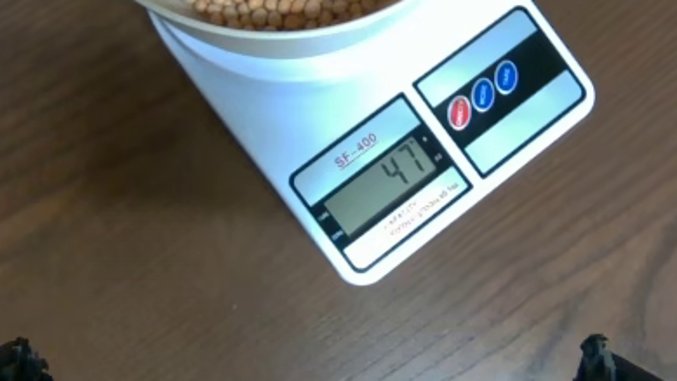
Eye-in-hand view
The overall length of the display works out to 2.0 inches.
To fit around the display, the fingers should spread 0.7 inches.
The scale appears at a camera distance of 10.3 inches.
